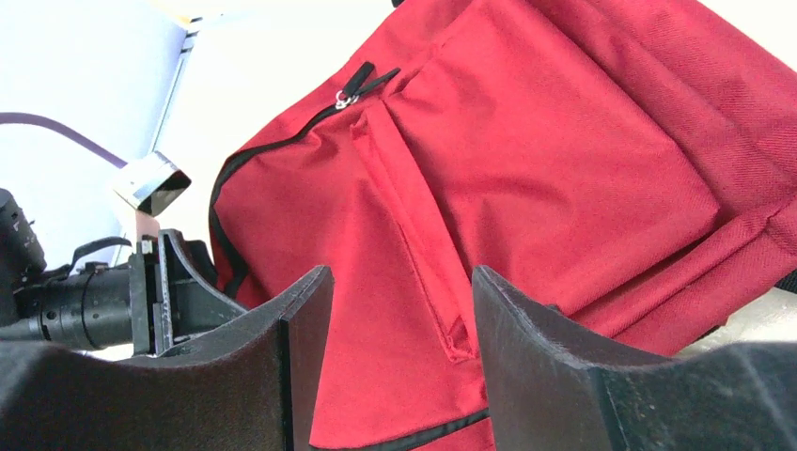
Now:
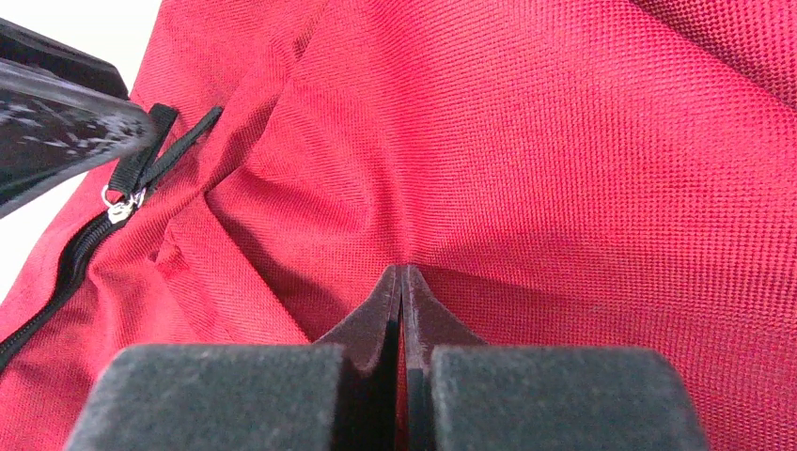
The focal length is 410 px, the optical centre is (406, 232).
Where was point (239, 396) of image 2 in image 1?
on the gripper
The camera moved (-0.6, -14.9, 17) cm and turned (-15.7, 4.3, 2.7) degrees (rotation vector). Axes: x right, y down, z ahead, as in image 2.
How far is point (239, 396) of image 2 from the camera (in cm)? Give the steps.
Match in image 1: it moves with the camera, so can't triangulate
Estimated depth ≈ 3.2 cm
